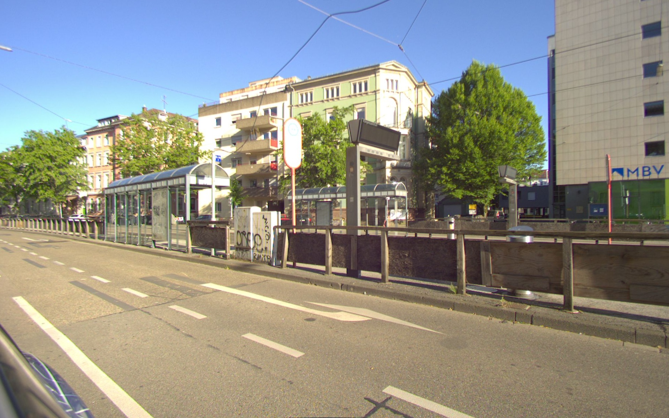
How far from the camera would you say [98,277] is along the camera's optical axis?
8.19 m

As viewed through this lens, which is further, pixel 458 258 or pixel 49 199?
pixel 49 199

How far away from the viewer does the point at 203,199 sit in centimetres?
4719

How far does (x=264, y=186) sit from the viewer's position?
42899mm

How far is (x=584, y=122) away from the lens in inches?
1274

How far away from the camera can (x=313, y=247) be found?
7.74 metres

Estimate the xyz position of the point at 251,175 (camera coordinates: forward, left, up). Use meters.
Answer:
(42.19, 9.45, 3.82)

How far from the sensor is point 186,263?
10004mm

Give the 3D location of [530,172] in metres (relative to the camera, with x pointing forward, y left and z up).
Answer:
(28.57, -16.55, 2.79)

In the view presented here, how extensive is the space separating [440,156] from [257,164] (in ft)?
71.7

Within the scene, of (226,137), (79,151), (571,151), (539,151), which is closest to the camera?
(539,151)

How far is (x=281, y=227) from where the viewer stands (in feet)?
27.8

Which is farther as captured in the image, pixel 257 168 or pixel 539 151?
pixel 257 168

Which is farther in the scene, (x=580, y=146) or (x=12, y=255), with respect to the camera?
(x=580, y=146)

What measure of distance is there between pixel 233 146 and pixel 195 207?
19.9 m

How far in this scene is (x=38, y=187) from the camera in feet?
186

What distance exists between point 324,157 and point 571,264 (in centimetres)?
2868

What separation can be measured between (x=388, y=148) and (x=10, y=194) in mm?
79638

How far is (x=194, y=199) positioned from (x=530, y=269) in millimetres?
62132

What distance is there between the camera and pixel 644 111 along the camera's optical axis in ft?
97.2

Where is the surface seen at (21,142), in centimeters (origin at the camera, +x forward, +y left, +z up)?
(5375, 4763, 973)

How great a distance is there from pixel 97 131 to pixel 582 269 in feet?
230

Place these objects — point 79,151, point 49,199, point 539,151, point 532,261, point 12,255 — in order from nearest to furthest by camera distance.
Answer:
point 532,261
point 12,255
point 539,151
point 49,199
point 79,151
